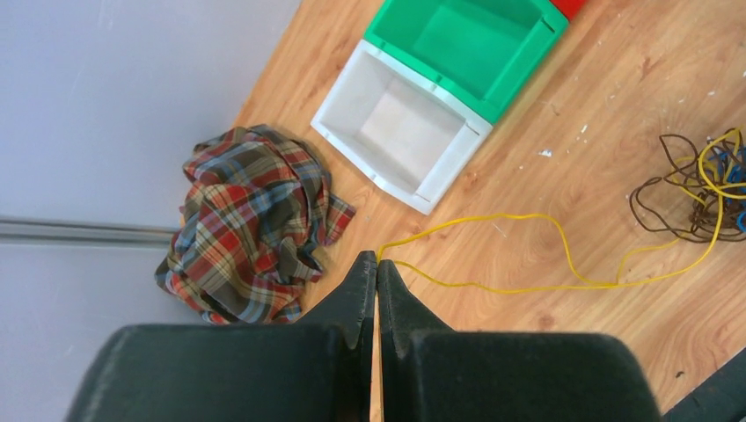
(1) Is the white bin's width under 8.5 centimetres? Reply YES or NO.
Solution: NO
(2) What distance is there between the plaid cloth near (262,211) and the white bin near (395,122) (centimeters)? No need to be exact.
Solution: The distance is about 21 centimetres.
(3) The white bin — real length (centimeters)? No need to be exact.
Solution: 18 centimetres or so.
